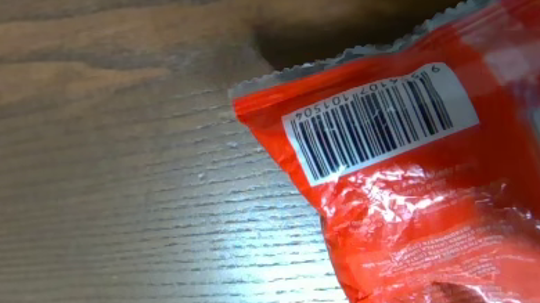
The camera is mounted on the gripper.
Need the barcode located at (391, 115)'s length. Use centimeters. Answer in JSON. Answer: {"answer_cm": 4.3}
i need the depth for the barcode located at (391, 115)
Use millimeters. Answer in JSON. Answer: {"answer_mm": 112}
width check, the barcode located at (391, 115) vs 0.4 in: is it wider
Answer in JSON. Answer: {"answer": true}
